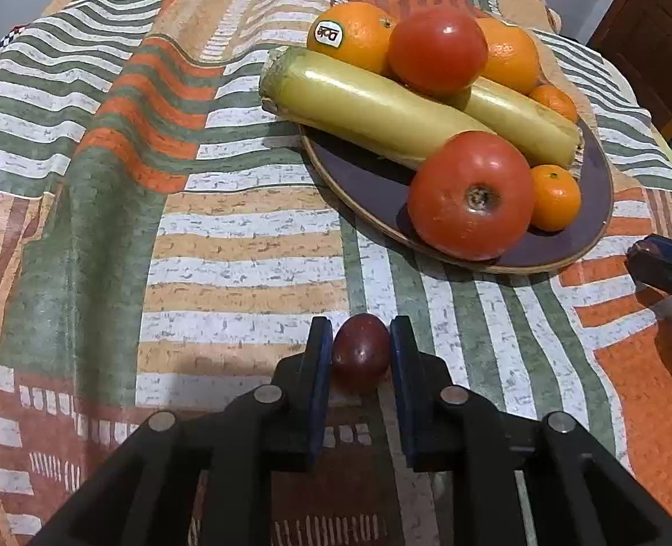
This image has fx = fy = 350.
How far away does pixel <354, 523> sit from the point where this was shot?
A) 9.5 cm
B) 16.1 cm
A
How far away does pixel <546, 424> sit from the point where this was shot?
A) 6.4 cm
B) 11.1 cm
A
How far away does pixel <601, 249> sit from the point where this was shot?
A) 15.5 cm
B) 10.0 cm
A
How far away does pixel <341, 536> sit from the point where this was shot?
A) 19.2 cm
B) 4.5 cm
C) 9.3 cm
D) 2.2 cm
C
